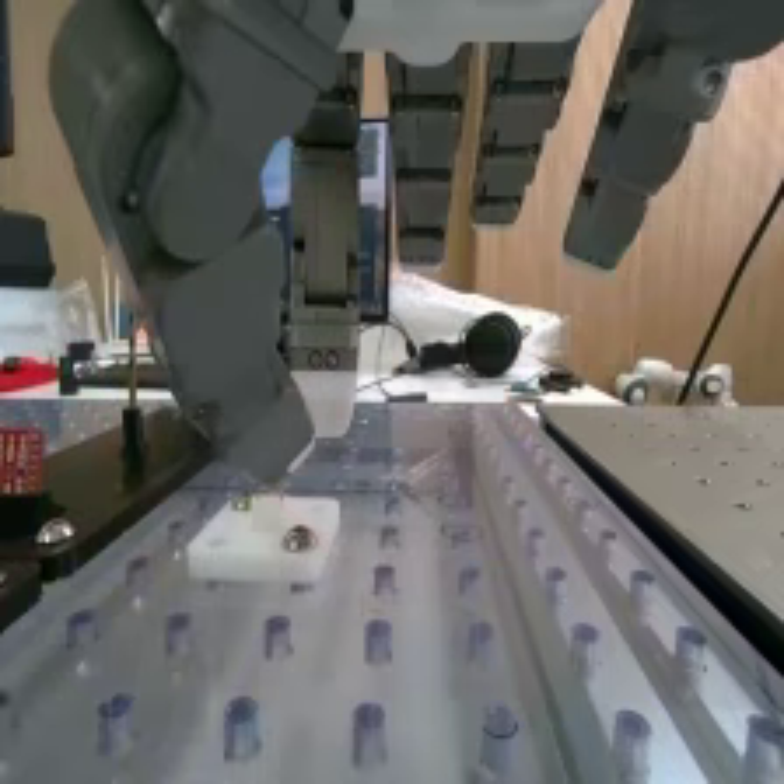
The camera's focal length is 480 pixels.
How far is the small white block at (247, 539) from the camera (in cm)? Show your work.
Real size ≈ 4.1 cm
Opposite edges: (194, 539), (334, 539)
Size in the image = 334 − 194 = 140 px
Distance from the camera = focal length × real size / size in the image = 480 × 4.1 / 140 = 14.1 cm
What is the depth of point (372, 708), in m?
0.09
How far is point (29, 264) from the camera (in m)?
1.19
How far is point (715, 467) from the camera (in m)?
0.23
